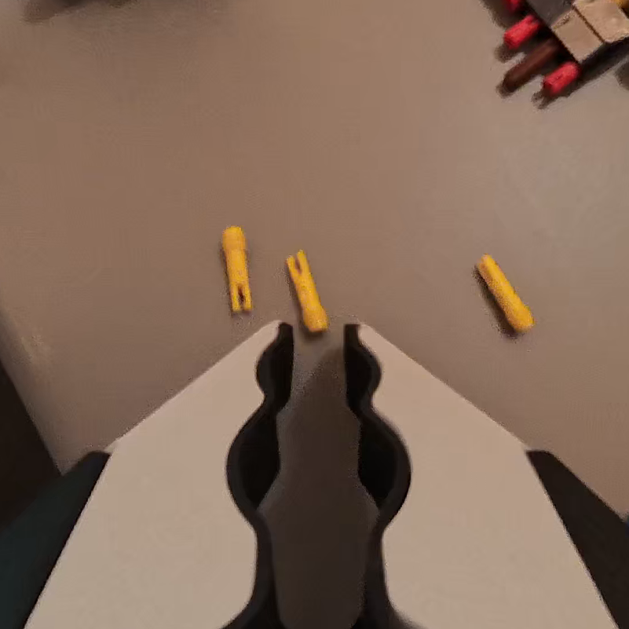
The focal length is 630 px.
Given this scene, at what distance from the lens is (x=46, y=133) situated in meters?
0.175

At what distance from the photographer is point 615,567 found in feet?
0.238

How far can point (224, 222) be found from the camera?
0.168 meters

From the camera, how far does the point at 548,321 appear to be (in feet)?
0.526

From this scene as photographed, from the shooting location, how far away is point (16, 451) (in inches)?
5.72

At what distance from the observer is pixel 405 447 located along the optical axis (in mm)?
94

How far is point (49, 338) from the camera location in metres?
0.163
